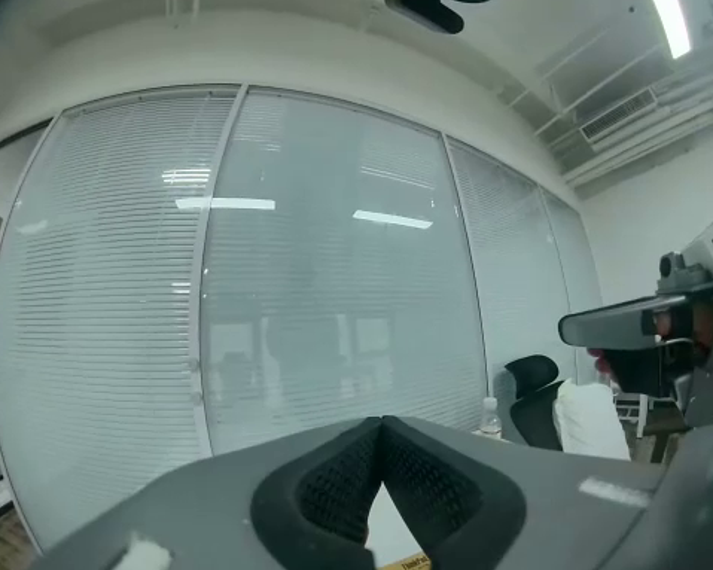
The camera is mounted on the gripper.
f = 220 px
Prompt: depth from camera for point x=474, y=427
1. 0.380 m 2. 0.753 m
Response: 2.

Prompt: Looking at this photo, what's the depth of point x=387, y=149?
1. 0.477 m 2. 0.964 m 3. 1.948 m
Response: 2.

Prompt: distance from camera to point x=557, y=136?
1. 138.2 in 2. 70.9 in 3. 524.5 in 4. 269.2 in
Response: 2.

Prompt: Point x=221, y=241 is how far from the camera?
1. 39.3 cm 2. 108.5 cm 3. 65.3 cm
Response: 3.

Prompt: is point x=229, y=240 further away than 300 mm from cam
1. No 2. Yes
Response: 2.

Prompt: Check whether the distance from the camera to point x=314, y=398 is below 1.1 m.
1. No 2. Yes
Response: 2.

